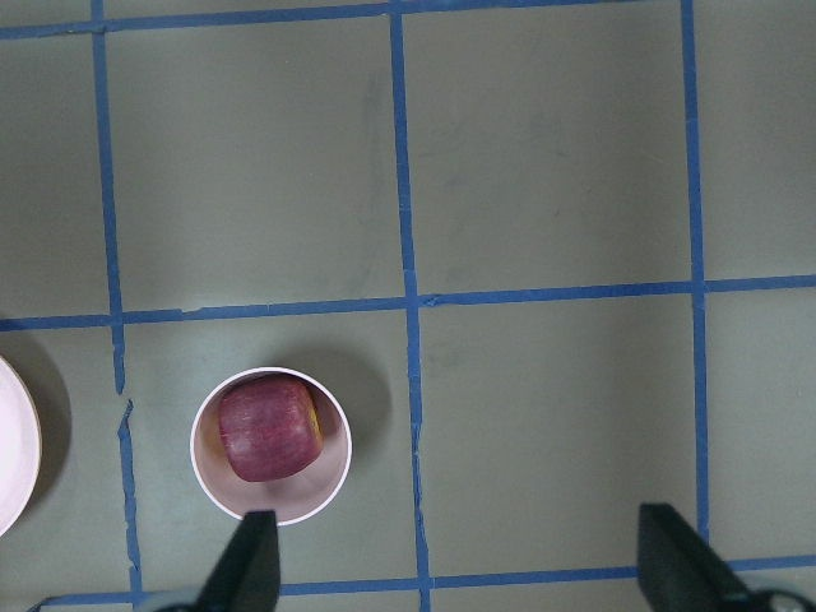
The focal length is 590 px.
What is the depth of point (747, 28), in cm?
47.2
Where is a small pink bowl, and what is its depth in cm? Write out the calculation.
Location: (298, 496)
Opposite edges: (192, 433), (350, 456)
Span in the image = √((350 - 192)² + (456 - 433)²) = 160 px
True span ≈ 12.1 cm
Depth = focal length × true span / span in the image = 590 × 12.1 / 160 = 44.6 cm
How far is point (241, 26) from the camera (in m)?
0.474
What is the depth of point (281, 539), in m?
0.500
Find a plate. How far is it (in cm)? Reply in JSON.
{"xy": [21, 443], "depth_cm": 48.7}
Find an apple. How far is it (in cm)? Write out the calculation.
Location: (268, 417)
Opposite edges: (256, 378), (281, 477)
Span in the image = √((281 - 256)² + (477 - 378)²) = 102 px
True span ≈ 7.8 cm
Depth = focal length × true span / span in the image = 590 × 7.8 / 102 = 45.1 cm
